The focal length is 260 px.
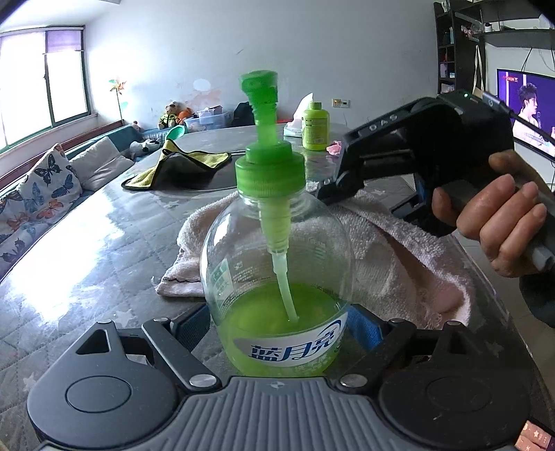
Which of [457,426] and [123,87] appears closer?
[457,426]

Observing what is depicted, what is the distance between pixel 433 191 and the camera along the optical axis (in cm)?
15.3

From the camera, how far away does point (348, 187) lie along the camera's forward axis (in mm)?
168

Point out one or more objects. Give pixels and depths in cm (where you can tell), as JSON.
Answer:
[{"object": "pink towel", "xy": [398, 250], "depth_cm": 16.5}, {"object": "clear pump bottle", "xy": [277, 278]}, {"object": "small green bottle", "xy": [314, 128], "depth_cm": 54.6}]

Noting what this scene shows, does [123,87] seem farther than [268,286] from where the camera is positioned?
Yes

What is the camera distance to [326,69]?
198.6 cm

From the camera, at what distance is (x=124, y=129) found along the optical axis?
7.009ft

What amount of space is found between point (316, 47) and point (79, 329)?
260.8 cm

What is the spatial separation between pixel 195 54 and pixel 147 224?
2542mm

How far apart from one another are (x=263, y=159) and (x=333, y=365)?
0.13 m

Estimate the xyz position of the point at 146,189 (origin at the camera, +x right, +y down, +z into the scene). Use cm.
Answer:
(-25.8, -11.1, 45.3)

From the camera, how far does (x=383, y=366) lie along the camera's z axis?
0.07 m

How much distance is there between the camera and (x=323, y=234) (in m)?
0.11

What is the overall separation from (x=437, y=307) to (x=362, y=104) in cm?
254.0

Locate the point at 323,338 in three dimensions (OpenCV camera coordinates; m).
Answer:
(0.021, 0.043, 0.114)

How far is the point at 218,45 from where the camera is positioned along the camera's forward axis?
1897 mm

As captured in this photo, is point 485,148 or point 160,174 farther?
point 160,174

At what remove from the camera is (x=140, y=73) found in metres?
2.03
